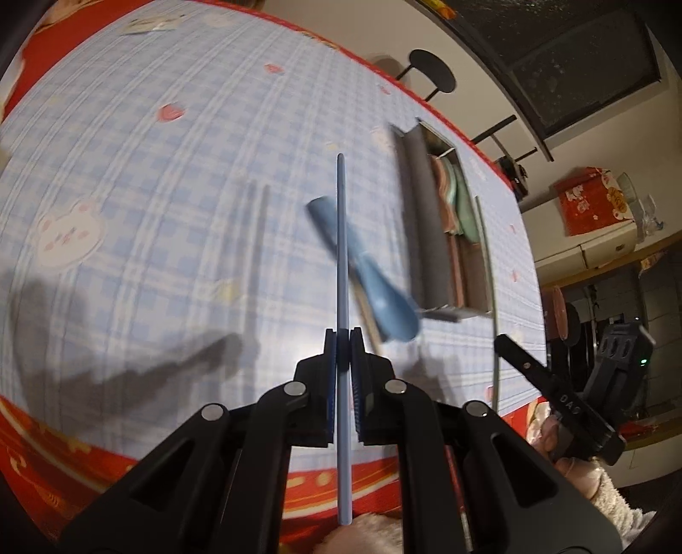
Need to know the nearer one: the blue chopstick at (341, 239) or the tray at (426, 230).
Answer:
the blue chopstick
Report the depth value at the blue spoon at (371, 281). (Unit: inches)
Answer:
8.9 in
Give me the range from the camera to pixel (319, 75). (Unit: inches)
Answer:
11.8 in
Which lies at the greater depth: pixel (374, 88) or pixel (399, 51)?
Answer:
pixel (399, 51)
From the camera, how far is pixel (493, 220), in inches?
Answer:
18.7 in
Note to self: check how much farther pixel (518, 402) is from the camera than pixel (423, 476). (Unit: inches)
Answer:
12.7 in
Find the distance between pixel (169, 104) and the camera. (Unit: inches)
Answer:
6.6 in
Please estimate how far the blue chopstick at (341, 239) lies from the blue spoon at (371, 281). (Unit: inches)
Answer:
3.5 in
